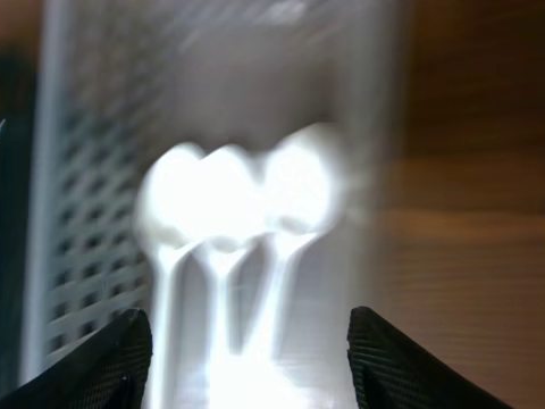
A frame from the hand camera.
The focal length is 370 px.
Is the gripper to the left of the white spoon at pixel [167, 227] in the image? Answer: no
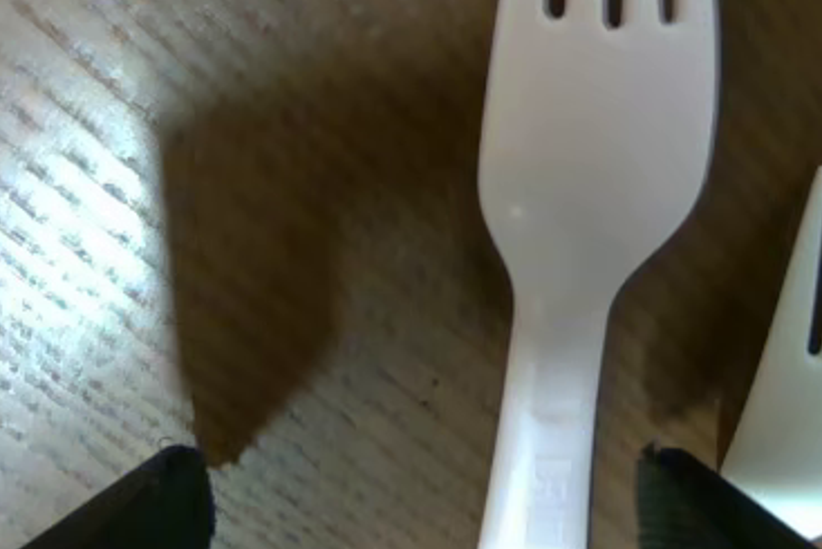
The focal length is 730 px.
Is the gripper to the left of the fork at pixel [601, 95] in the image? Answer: yes
